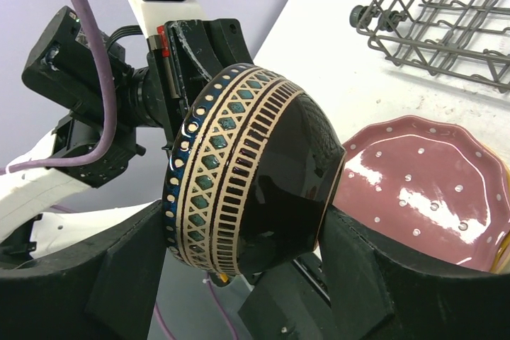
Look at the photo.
In the left-right direction, the pink plate near (423, 187) is displaced from the claw by 19.3 centimetres right.
The side of the gripper that the dish rack near (475, 40) is on is the right.
